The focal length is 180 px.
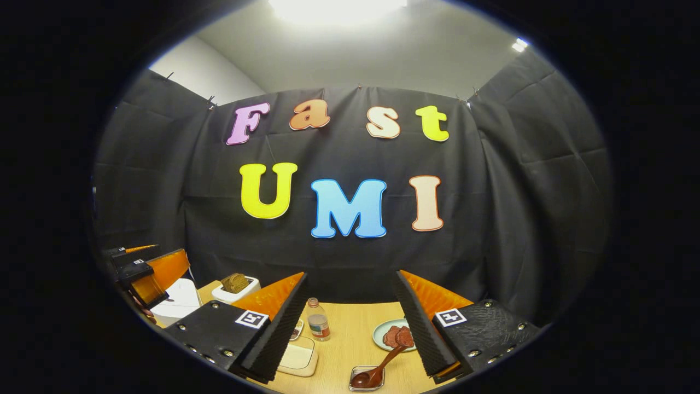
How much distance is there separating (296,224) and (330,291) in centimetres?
43.1

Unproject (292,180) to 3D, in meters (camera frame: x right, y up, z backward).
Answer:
(-0.300, 0.112, -0.860)

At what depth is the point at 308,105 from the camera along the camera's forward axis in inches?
35.93

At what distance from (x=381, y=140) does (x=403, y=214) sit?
463 mm

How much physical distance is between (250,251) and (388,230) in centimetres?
73.4

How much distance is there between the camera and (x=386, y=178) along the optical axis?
87.0 centimetres

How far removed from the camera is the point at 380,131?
3.009 feet

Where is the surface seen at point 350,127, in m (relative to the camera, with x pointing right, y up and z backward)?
(-0.010, 0.455, -0.913)

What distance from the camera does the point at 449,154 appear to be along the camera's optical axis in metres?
0.89

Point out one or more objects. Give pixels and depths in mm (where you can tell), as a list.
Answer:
- white holder (232, 296): 409 mm
- brown wooden spoon (378, 369)

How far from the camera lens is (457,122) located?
0.93m

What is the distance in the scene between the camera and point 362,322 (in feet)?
1.75

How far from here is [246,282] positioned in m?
0.53

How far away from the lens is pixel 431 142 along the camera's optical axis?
909 mm

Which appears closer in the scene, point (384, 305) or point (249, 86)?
point (384, 305)

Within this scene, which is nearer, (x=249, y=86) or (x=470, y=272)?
(x=470, y=272)

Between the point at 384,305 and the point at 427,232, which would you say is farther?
the point at 427,232

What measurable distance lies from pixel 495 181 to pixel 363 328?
105.8cm
